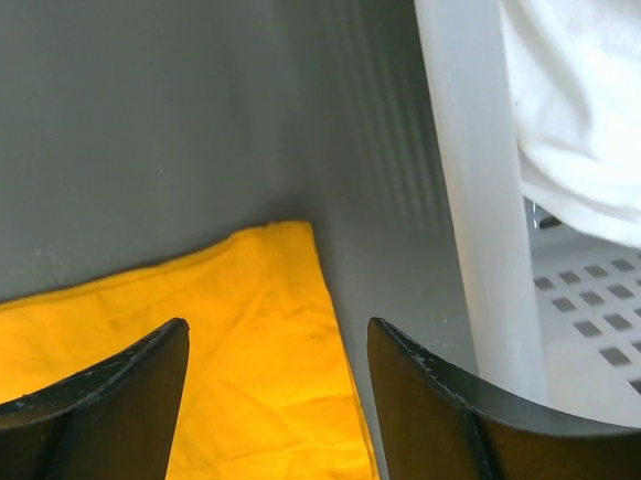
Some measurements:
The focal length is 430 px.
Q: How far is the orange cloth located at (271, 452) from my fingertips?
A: 10.2 centimetres, roughly.
